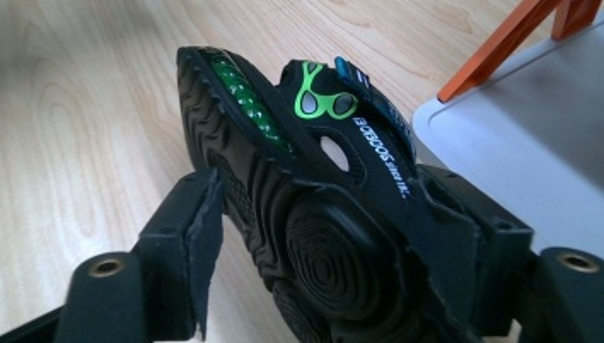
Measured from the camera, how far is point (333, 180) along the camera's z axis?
3.79 inches

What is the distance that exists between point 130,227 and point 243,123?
0.356ft

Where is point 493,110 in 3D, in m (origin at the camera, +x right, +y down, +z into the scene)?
(0.117, -0.038, 0.230)

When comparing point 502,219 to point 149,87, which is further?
point 149,87

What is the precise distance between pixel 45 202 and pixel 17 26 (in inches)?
6.79

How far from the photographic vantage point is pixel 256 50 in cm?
26.7

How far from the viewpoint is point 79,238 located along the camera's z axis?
18.7cm

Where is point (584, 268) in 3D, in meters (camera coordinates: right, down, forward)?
(0.048, 0.017, 0.065)

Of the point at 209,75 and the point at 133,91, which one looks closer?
the point at 209,75

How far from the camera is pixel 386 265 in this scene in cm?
8.7

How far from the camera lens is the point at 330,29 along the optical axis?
28.2 centimetres

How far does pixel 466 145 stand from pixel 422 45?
9.9cm

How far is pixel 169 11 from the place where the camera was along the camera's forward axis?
0.29 meters

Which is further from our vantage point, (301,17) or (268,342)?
(301,17)

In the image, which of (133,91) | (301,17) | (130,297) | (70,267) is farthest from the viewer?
(301,17)

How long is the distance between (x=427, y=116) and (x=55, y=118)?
0.23 metres

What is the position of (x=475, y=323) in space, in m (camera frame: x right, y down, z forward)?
(0.034, 0.030, 0.075)

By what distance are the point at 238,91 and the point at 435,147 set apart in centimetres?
12.4

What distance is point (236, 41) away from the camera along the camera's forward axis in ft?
0.89

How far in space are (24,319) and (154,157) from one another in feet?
0.33

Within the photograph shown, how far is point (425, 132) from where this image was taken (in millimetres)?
218

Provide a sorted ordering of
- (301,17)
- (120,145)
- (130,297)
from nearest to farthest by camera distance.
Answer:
(130,297)
(120,145)
(301,17)

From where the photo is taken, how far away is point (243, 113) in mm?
128
